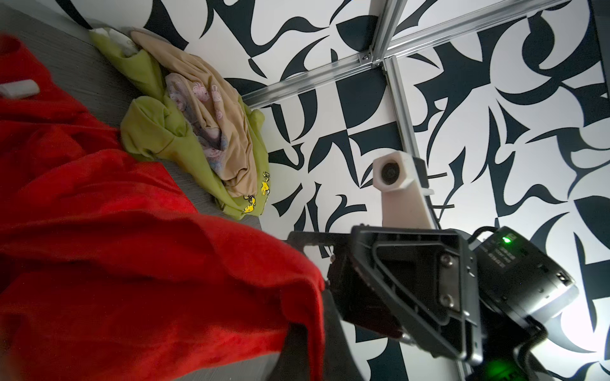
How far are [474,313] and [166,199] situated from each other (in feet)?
0.906

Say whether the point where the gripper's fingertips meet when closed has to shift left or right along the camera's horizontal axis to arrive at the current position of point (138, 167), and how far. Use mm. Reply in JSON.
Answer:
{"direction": "left", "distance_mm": 188}

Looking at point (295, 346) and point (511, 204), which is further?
point (511, 204)

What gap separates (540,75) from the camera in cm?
54.6

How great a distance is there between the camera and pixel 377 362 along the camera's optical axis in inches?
25.93

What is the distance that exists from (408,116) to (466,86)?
177mm

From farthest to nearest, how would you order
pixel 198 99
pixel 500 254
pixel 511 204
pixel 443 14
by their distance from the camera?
pixel 511 204 > pixel 443 14 > pixel 198 99 > pixel 500 254

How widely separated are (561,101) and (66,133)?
3.077ft

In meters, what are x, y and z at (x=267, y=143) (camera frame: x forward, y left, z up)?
(0.642, 0.134, 0.109)

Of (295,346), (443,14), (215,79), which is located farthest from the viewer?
(443,14)

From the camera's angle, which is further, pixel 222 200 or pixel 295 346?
pixel 222 200

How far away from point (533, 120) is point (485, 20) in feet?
0.888

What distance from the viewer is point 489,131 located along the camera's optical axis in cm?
56.9

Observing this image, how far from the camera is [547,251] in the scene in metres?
0.573

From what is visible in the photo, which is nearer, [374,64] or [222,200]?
[222,200]

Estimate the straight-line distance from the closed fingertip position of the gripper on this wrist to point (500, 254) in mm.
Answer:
171

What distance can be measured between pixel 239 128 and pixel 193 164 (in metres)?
0.134

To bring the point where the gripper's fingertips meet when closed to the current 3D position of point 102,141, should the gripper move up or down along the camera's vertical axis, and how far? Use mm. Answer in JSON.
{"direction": "up", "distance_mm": 88}

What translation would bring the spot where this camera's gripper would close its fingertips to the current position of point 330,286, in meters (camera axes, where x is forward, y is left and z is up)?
(0.067, -0.014, -0.023)

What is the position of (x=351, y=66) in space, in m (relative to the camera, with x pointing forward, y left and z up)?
(0.574, -0.106, 0.293)

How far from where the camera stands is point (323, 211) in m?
0.637

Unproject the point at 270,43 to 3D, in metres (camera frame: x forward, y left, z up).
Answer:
(0.431, 0.085, 0.262)

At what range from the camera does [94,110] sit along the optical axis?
0.772ft

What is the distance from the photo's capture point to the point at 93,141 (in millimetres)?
205

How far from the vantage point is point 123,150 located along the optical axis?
0.229 meters

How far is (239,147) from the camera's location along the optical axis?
360 mm

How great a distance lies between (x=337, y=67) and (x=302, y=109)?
0.463ft
